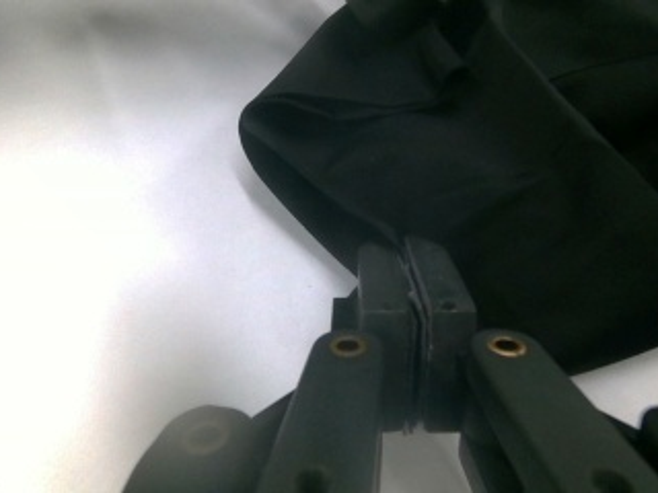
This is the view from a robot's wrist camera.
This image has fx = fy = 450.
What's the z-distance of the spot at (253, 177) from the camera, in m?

That's 0.142 m.

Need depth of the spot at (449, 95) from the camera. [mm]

126 mm or so.

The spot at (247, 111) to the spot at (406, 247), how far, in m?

My estimate is 0.060 m.

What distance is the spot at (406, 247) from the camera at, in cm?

Roughly 9.6 cm.

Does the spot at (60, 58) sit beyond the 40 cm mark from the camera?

No.

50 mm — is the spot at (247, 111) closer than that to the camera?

No.

